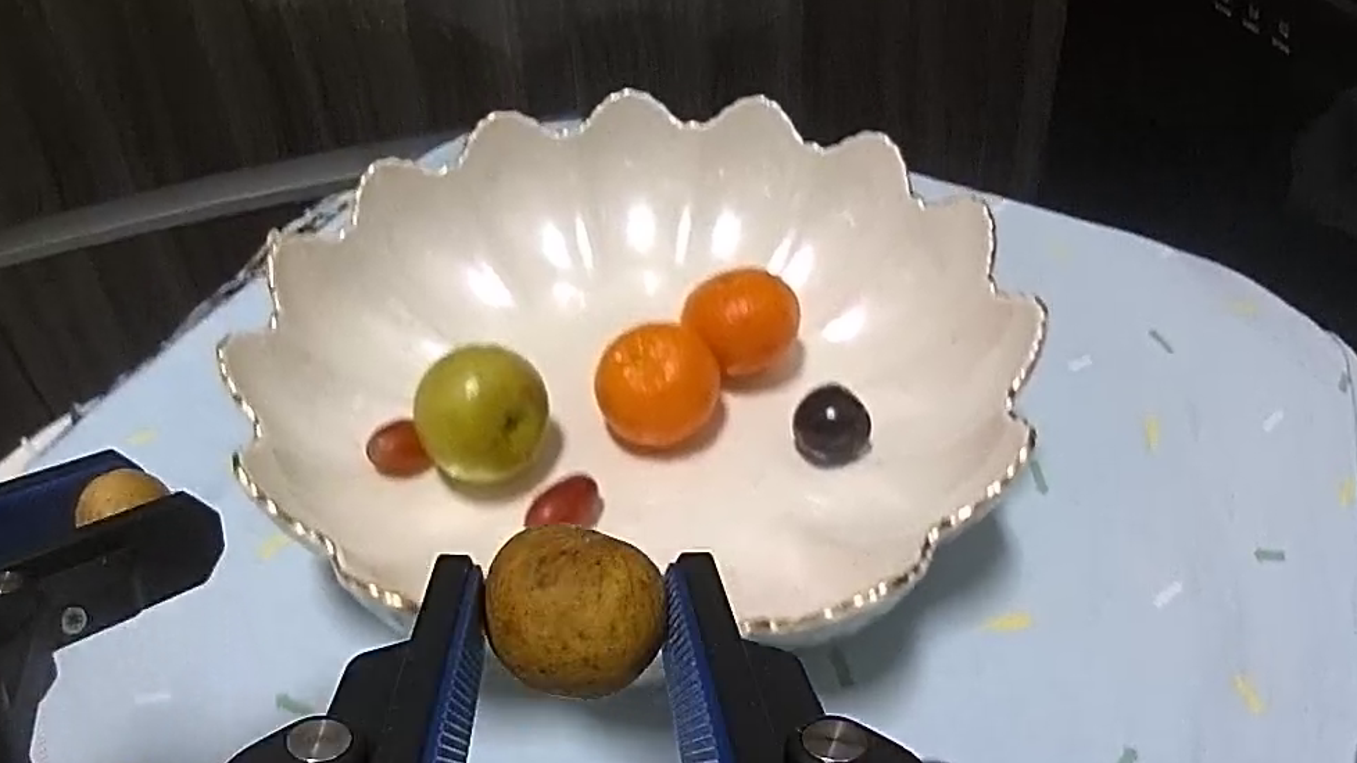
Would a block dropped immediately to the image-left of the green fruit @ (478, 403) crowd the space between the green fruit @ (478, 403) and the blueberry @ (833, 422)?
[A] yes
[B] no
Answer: B
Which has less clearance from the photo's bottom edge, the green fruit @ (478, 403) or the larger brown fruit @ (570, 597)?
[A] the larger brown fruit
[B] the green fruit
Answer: A
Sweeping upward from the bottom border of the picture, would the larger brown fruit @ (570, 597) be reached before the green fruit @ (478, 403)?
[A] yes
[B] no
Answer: A
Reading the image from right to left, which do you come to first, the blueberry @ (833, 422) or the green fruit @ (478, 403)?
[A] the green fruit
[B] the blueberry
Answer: B
